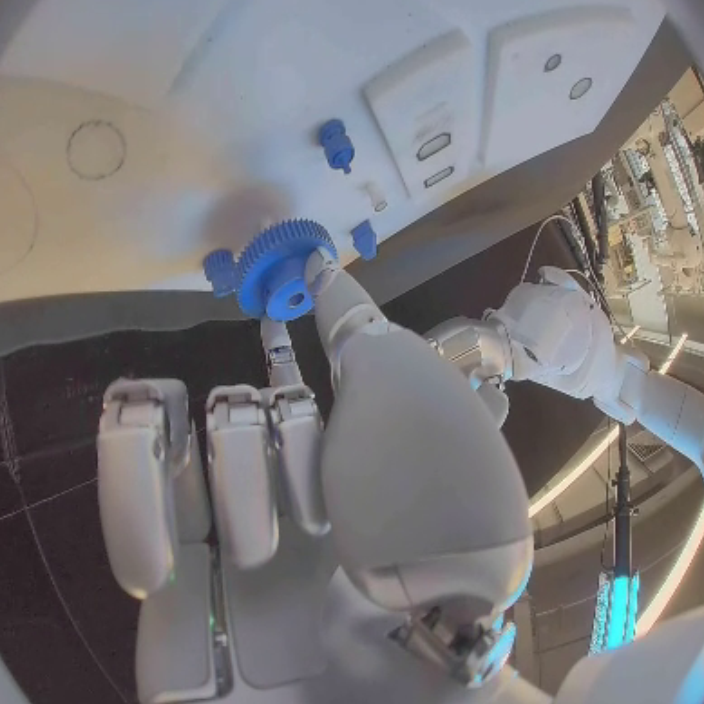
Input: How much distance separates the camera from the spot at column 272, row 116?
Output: 8.3 cm
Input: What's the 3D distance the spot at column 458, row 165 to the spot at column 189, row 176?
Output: 18.0 cm
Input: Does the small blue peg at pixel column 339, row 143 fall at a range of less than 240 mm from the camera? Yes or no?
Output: yes
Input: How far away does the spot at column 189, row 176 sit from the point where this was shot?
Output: 8.6 cm
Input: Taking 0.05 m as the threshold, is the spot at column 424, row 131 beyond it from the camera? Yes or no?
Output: yes
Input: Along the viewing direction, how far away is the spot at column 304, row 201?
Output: 15.0 cm
